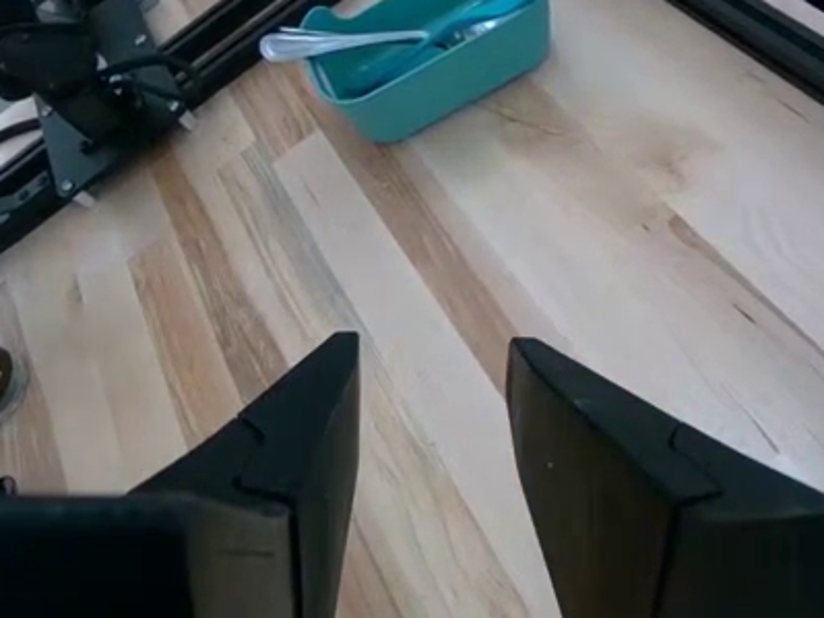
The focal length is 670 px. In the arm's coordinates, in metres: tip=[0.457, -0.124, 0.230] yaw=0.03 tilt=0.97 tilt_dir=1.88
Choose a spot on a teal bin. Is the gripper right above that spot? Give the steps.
Teal bin: at (467, 69)
Where the gripper would land: (604, 553)
Gap right in the picture ~ -0.029 m
Gap up in the picture ~ 0.267 m
Picture right, in the arm's axes = (cos(yaw), sin(yaw)) = (cos(0.03), sin(0.03)) = (1.000, 0.030)
Picture up, in the arm's axes = (-sin(yaw), cos(yaw)) = (-0.030, 1.000)
Move = gap right * picture right + gap up * picture up = -0.029 * (1.000, 0.030) + 0.267 * (-0.030, 1.000) = (-0.037, 0.266) m
New position = tip + move = (0.457, -0.124) + (-0.037, 0.266) = (0.420, 0.142) m
Length of the move = sqrt((-0.037)**2 + 0.266**2) = 0.269 m
Lined up (within 0.02 m)? 0.269 >= 0.02, so no
